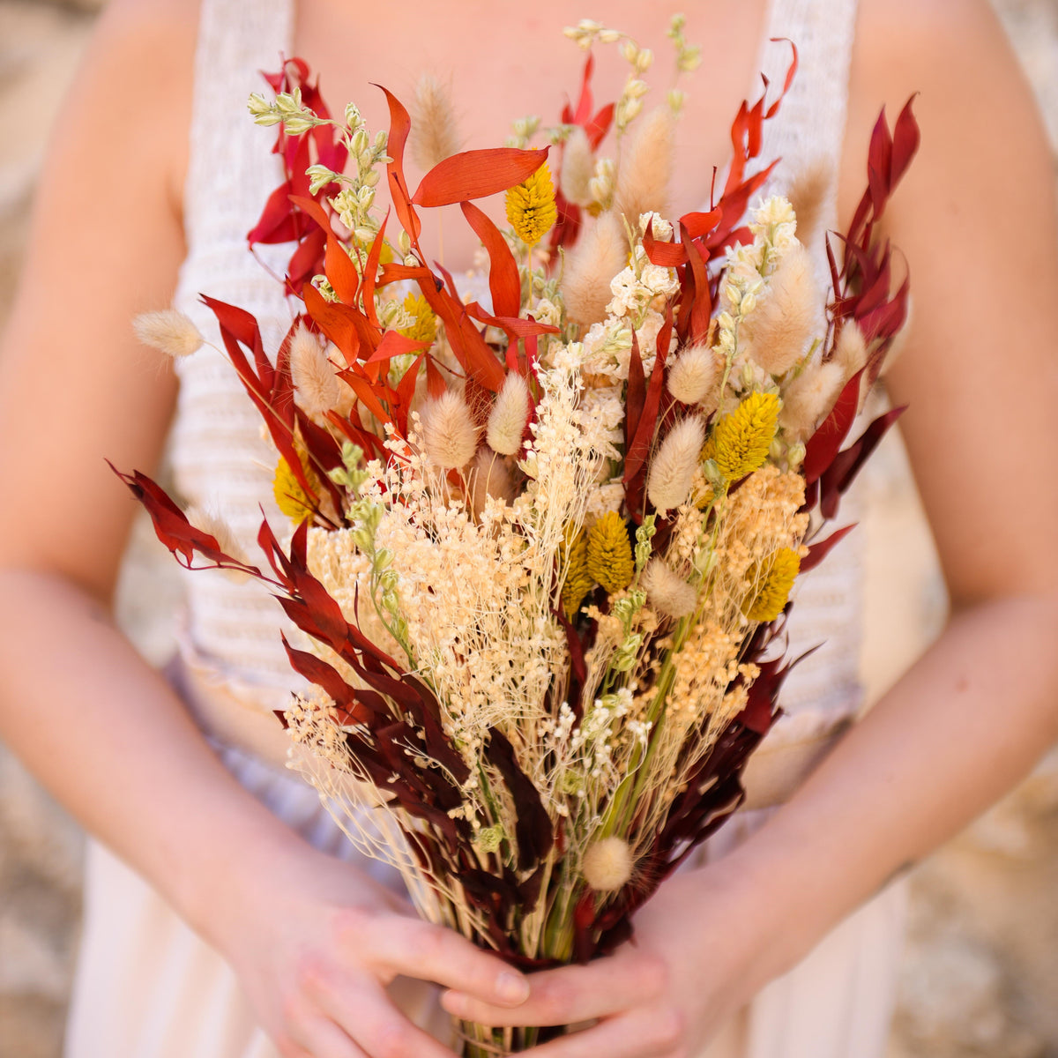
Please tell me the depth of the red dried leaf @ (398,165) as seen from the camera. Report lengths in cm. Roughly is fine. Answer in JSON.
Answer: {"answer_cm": 48}
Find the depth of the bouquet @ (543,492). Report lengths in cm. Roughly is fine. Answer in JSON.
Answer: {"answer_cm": 49}
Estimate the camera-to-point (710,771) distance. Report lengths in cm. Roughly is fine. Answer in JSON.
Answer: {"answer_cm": 58}
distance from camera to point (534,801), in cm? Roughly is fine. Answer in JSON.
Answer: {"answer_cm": 55}
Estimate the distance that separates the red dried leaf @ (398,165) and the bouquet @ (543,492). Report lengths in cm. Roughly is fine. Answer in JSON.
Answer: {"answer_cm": 12}
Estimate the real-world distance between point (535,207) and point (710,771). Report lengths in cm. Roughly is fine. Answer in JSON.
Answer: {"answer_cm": 23}
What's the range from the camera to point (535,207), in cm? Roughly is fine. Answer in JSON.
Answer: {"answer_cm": 50}
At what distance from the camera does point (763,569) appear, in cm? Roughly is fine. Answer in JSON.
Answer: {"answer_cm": 54}
